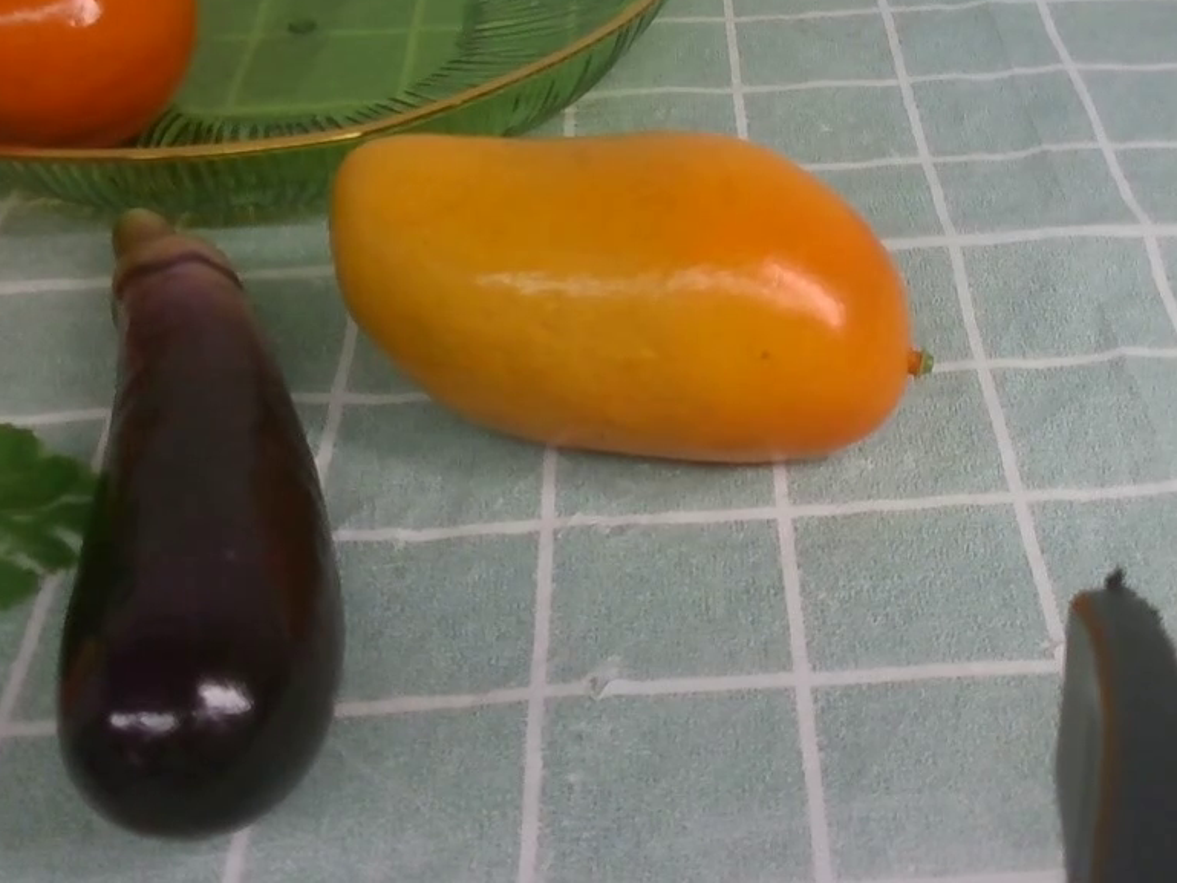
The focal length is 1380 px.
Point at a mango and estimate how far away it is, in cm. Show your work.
Position in the image: (625, 296)
Endpoints: (345, 298), (906, 298)
Apparent size = 906 - 345 = 561 px
Physical size ≈ 11.0 cm
Depth = focal length · physical size / apparent size = 1380 · 11.0 / 561 = 27.1 cm
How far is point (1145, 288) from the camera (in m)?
0.328
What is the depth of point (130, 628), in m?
0.206
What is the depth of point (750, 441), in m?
0.268
